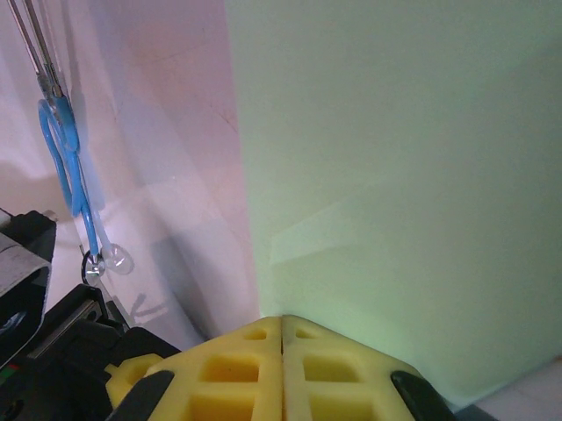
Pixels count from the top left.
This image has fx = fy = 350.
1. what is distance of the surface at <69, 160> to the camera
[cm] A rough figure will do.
About 32 cm.
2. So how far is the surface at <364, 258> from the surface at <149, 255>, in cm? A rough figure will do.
My estimate is 17 cm.
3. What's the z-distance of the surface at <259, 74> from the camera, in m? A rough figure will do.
The camera is 0.07 m from the surface at <259, 74>.
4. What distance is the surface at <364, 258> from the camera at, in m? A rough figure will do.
0.07 m or so.
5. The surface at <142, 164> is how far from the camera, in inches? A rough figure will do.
The surface at <142, 164> sits about 6 in away.
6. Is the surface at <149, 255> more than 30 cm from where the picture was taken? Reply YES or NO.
NO.
